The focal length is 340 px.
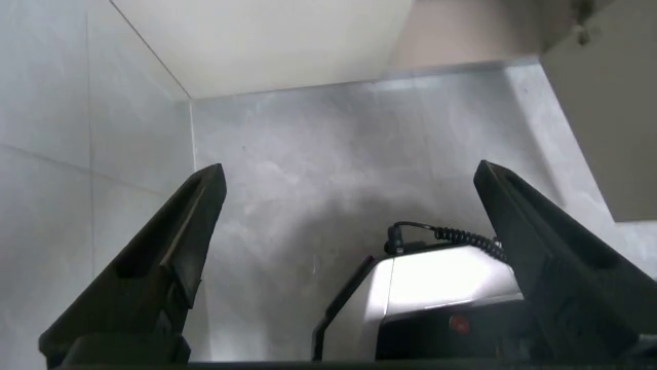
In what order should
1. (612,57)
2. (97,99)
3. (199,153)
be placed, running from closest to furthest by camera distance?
(97,99) < (612,57) < (199,153)

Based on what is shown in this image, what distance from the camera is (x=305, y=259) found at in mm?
757

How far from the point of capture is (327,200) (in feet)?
2.560

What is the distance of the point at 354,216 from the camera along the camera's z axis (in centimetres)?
77.9

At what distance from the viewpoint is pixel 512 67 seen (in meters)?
0.859

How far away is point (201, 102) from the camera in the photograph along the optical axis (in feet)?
2.556

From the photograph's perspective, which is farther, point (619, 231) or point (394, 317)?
point (619, 231)

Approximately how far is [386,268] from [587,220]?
0.620 metres

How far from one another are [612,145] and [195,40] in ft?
2.554

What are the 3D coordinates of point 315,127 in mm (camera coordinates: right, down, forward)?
(-24, -149, 798)

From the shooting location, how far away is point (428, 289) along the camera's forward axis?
1.735 feet

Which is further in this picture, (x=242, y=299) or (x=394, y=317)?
(x=242, y=299)

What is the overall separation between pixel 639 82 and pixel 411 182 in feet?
1.454

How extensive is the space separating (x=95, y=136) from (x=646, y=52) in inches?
32.88

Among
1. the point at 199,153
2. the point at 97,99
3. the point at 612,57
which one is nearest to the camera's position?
the point at 97,99

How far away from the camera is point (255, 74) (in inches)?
24.26

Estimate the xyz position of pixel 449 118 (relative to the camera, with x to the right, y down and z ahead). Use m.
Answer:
(0.307, -0.179, 0.827)

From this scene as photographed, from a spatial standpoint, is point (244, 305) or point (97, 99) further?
point (244, 305)

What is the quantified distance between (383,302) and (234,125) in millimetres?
516

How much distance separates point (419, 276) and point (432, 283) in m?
0.024

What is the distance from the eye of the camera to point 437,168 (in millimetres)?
808

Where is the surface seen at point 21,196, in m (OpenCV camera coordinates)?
(-0.263, 0.005, 0.285)

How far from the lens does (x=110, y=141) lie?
0.431 metres
